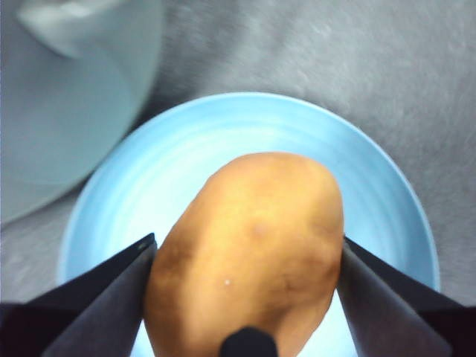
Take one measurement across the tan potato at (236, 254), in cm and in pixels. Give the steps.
Actual size ≈ 5.9 cm
Edge pixels: (157, 254), (341, 254)
Size in pixels = 341 - 157 = 184 px
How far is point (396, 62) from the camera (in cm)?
22.5
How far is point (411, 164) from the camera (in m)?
0.21
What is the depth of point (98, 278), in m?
0.09
